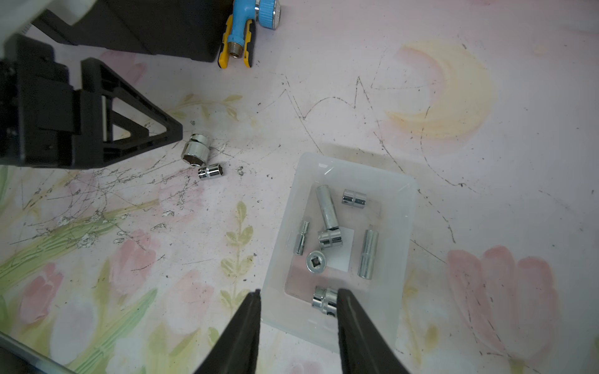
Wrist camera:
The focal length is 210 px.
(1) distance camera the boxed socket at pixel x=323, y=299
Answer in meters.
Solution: ~0.233 m.
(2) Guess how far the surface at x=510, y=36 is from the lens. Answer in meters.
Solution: ~0.297 m.
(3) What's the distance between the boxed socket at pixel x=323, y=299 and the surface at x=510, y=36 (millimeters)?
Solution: ~422 mm.
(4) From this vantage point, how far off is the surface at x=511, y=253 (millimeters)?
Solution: ~228 mm.
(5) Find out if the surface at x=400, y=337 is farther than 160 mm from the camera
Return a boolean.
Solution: True
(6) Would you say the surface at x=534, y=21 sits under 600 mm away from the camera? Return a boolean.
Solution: True
